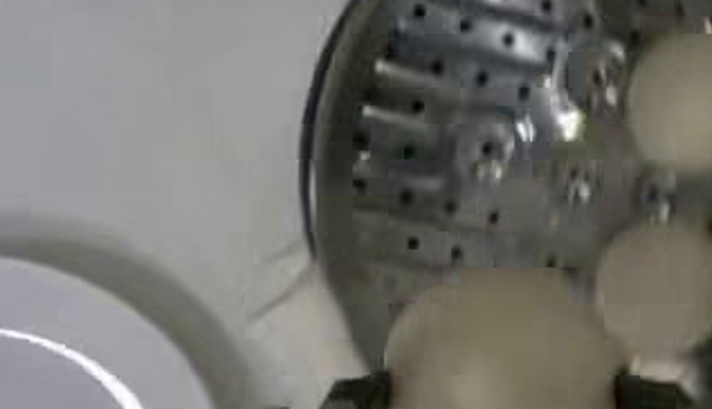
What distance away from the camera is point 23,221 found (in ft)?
1.641

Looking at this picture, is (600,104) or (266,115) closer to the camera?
(600,104)

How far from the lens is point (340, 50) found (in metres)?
0.346

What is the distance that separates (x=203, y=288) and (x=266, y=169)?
0.091 meters

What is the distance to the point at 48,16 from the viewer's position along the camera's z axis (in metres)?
0.489

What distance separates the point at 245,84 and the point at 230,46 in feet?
0.086

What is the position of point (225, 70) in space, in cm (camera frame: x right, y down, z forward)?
(-8.3, -8.8, 50.4)

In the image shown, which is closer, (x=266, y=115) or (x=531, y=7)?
(x=531, y=7)

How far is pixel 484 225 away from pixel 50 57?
29.5 centimetres

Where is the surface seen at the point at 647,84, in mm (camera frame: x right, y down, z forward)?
(153, -63, 369)

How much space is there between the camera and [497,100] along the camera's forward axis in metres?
0.378

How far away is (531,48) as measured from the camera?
1.241 ft

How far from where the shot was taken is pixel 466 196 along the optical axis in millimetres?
382

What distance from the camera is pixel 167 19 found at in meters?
0.497

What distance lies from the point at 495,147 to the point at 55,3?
29.4 centimetres

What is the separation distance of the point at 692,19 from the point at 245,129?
29.1 cm

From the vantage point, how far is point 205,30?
1.642ft

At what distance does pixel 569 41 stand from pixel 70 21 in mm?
310

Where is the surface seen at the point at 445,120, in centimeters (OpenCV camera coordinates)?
(4.7, -4.3, 37.7)

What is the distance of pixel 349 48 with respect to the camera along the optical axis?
0.350 meters

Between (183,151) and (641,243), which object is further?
(183,151)
